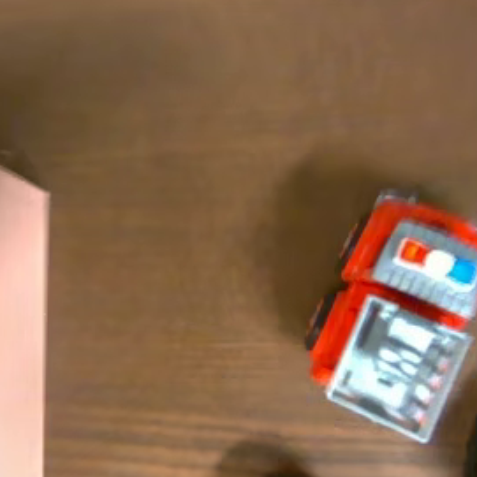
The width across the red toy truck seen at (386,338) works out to 0.05 m.
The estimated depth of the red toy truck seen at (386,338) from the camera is 0.21 m.
